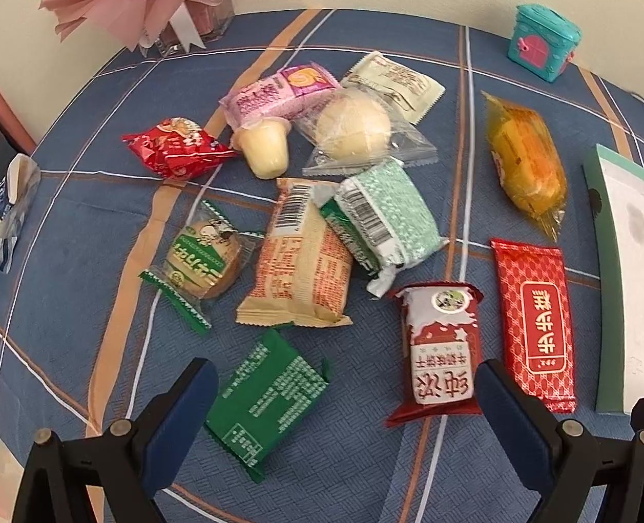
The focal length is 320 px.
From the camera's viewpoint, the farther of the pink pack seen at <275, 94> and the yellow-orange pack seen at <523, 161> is the pink pack.
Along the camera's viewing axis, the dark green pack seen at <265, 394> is 0.146 m out.
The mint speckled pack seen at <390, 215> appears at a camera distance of 0.170 m.
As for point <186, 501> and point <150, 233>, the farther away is point <150, 233>.
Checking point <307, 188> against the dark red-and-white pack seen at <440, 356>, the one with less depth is the dark red-and-white pack seen at <440, 356>.
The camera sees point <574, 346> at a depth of 0.159 m.
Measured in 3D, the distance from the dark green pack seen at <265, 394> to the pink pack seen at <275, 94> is 0.222 m.
